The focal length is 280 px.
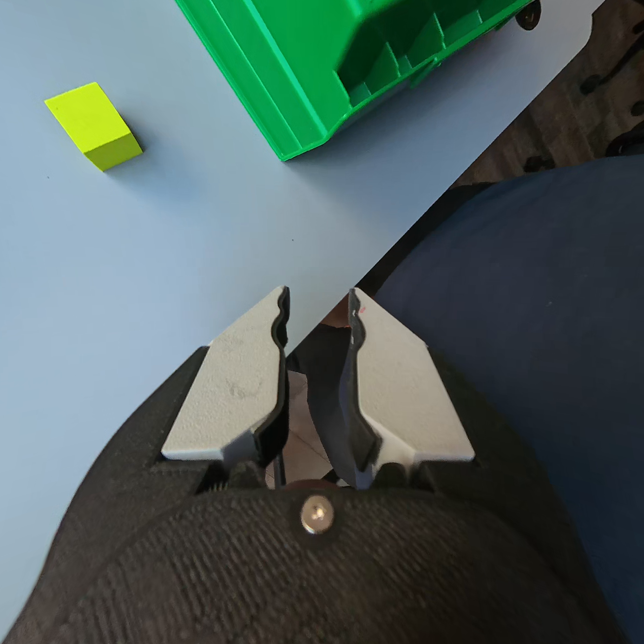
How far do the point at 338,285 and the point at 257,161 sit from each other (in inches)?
4.04

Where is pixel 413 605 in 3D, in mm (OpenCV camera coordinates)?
(13, 40, 41)

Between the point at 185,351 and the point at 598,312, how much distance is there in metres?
0.23

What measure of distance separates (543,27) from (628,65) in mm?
2048

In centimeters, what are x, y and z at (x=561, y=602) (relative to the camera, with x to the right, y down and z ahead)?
(3.5, 4.1, 4.3)

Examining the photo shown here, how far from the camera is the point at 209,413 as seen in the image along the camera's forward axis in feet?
0.24

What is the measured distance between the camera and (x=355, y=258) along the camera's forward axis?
22.1cm

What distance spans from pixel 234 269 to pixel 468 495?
177 millimetres

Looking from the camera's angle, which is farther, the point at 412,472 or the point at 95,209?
the point at 95,209

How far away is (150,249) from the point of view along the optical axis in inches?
6.88

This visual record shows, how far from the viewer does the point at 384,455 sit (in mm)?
70

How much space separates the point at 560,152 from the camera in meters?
1.34

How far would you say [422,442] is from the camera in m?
0.07

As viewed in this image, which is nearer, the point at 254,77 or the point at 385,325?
the point at 385,325

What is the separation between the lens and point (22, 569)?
0.571 feet

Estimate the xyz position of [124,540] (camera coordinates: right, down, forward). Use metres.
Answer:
(-0.035, 0.038, 0.050)

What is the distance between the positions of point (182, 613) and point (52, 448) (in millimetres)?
197

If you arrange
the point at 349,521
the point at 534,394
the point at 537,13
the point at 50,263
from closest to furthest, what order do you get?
the point at 349,521 < the point at 534,394 < the point at 50,263 < the point at 537,13

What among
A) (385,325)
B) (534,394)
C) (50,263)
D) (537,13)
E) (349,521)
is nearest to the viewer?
(349,521)

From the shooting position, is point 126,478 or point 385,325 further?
point 385,325

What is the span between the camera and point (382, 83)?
0.14 m

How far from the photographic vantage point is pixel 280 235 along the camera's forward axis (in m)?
0.20

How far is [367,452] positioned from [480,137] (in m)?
0.29
